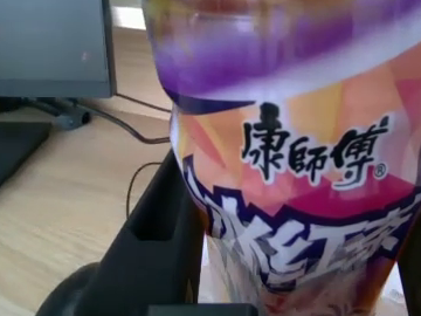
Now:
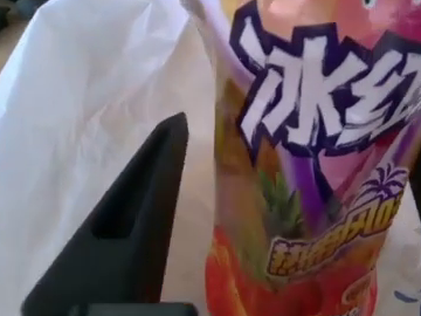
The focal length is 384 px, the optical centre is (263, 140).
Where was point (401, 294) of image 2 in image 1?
out of view
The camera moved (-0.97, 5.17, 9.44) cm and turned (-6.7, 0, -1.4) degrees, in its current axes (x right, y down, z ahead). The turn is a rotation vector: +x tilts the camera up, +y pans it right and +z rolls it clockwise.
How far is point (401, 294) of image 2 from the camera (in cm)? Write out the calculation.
In image 1: out of view, so can't triangulate
Depth by eye ≈ 16.4 cm
